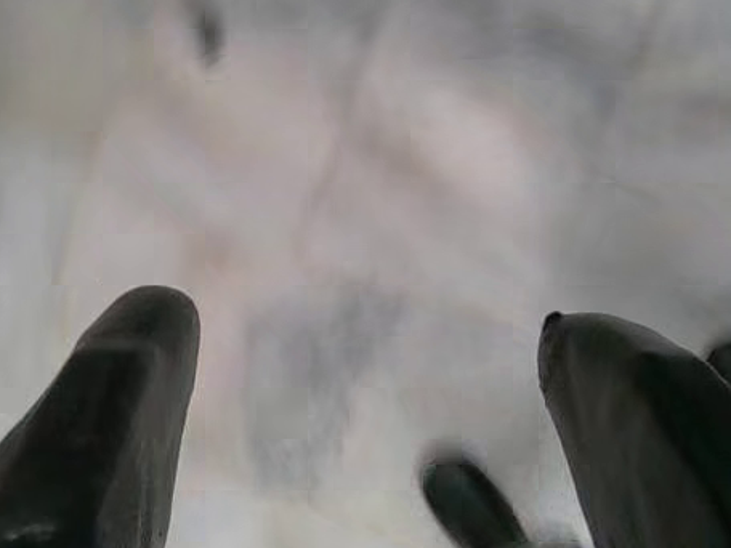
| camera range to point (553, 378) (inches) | 4.0 |
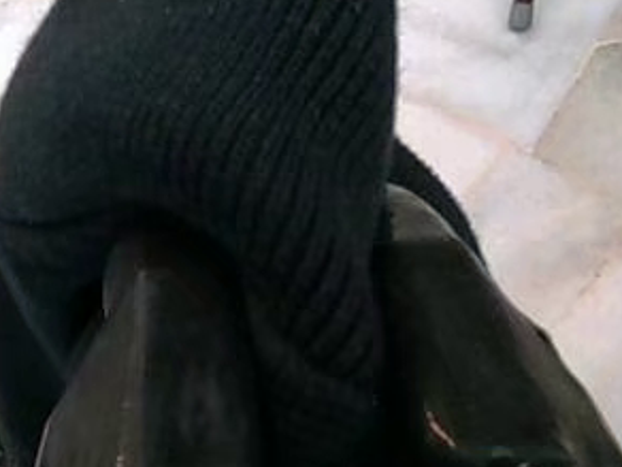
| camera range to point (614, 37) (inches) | 40.1 |
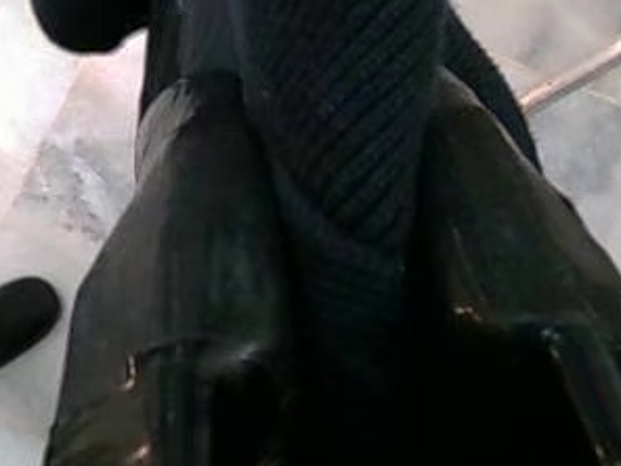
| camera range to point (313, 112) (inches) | 2.4 |
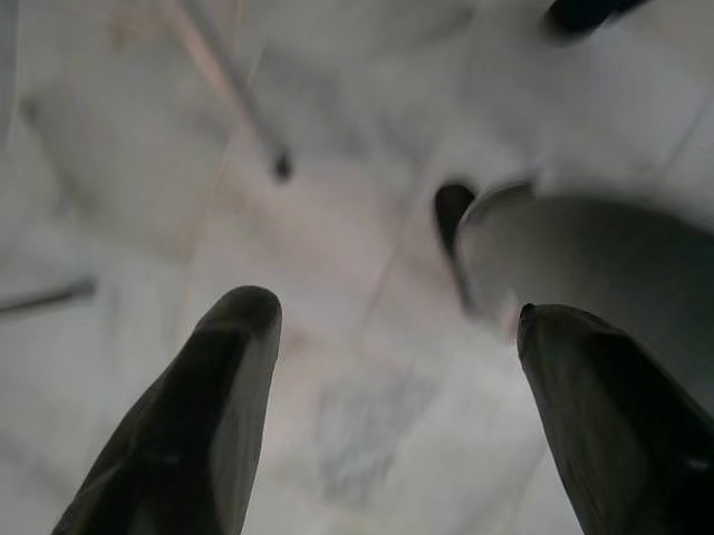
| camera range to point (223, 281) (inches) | 26.6 |
